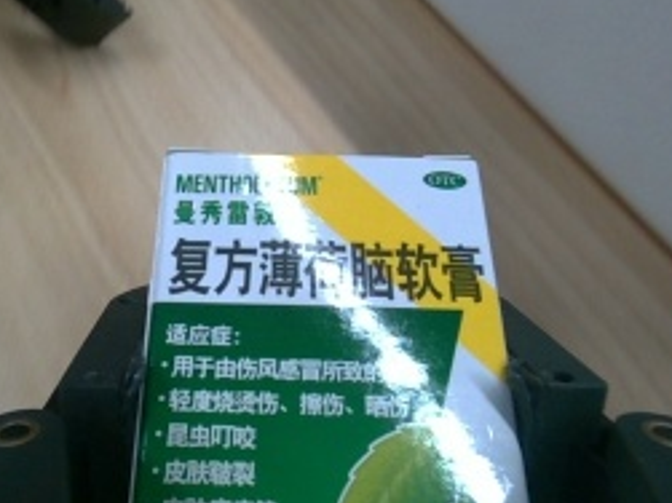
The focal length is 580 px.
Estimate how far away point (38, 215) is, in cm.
16.5
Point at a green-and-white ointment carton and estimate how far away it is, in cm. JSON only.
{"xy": [333, 498], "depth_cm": 6.8}
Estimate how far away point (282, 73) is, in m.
0.18
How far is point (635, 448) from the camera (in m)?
0.06
